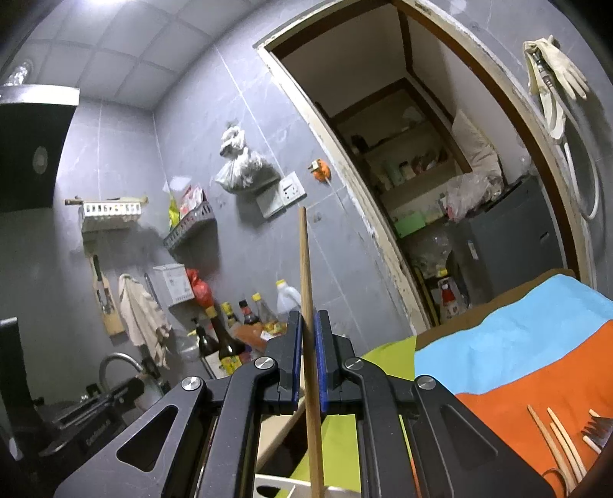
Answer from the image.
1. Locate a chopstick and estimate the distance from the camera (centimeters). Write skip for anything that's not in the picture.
307,291, 13.7 cm
